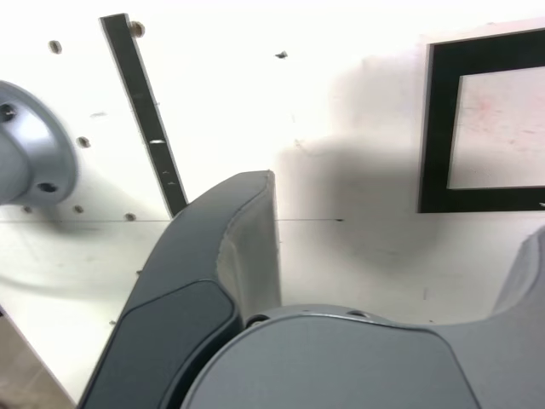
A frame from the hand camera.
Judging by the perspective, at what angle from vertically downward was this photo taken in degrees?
33
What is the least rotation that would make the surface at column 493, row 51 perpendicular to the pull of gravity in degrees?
1
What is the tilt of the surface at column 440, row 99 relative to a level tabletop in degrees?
0
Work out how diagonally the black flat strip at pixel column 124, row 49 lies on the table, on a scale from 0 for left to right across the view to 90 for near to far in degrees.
80
